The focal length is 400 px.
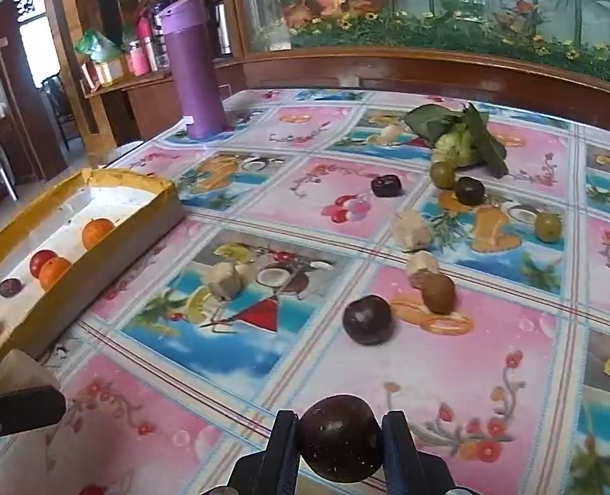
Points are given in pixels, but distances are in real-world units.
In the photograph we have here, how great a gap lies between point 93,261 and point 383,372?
0.763 ft

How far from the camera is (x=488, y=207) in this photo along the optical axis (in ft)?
1.039

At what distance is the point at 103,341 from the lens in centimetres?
25.3

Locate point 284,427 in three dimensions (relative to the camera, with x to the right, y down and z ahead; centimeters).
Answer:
(-0.6, 4.9, 10.0)

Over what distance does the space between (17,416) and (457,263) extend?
0.903 feet

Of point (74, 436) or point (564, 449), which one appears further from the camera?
point (74, 436)

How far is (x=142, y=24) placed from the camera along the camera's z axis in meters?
1.714

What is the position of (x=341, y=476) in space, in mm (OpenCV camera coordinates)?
(10, 68, 103)

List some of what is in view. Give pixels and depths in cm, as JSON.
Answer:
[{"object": "brown kiwi", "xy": [438, 293], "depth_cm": 21.5}, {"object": "dark round fruit", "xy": [340, 438], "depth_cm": 10.0}, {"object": "dark purple ball", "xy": [368, 320], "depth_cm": 20.9}]

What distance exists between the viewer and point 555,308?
0.215 meters

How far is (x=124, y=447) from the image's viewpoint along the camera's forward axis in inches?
7.15

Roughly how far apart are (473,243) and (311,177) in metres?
0.179

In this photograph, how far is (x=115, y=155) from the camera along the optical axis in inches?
78.15

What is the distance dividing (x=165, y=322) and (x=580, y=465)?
0.870 feet

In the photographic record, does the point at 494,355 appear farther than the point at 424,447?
Yes

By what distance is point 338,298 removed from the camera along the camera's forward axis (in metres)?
0.250

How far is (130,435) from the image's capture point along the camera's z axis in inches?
7.38

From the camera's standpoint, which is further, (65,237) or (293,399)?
(65,237)
